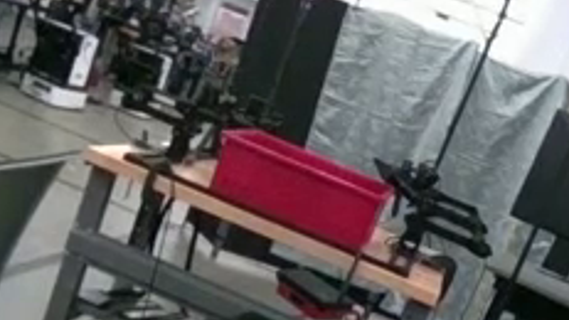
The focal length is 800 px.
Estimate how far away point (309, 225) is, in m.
2.582
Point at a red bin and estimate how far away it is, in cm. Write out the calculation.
Location: (277, 178)
Edge pixels: (221, 155), (375, 221)
Span in pixels = √((375 − 221)² + (221 − 155)²) = 168 px
True span ≈ 54.0 cm
Depth = focal length × true span ÷ span in pixels = 800 × 54.0 ÷ 168 = 257.1 cm
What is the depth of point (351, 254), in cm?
255.0
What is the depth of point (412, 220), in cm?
290.6
